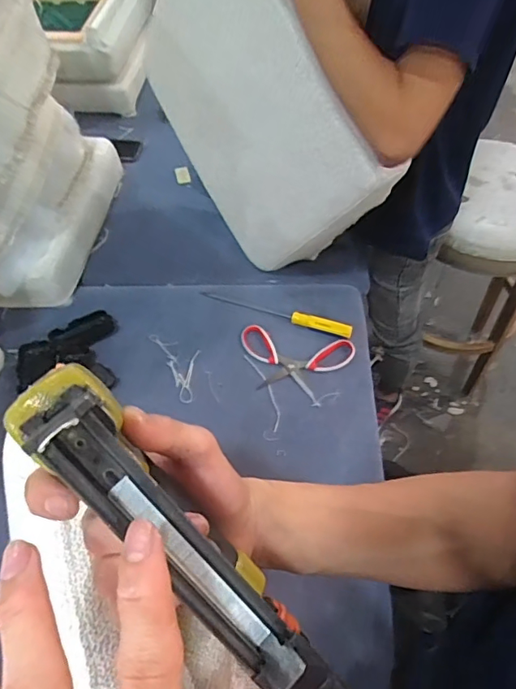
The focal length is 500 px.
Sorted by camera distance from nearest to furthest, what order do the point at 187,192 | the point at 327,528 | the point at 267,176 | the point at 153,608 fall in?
1. the point at 153,608
2. the point at 327,528
3. the point at 267,176
4. the point at 187,192

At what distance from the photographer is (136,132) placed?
4.465 ft

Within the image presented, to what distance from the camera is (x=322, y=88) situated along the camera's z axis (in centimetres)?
64.0

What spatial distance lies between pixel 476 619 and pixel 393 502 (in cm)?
13.5

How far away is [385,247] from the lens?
908 mm

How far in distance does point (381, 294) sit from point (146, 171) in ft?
2.14

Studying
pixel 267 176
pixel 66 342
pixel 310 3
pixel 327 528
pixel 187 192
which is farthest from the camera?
pixel 187 192

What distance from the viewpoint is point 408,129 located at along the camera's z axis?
1.917 ft

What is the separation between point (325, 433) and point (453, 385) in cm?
106.7

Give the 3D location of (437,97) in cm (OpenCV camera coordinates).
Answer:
(20.3, -27.6, 56.2)

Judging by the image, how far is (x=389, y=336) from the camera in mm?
1284

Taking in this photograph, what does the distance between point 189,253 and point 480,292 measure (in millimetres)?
1110

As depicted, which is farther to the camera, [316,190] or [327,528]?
[316,190]

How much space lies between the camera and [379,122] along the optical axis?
0.59 meters

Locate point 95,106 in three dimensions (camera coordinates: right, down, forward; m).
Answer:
(-0.445, -0.657, 1.463)

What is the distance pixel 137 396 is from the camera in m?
0.88

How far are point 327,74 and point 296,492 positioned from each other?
0.51m

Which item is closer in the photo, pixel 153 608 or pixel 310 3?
pixel 153 608

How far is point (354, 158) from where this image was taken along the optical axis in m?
0.67

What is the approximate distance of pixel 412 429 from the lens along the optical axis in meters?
1.65

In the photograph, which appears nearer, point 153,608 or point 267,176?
point 153,608

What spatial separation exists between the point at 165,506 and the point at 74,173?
1.06 meters

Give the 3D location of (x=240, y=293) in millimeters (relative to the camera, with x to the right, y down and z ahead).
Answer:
(-32, -99, 1015)
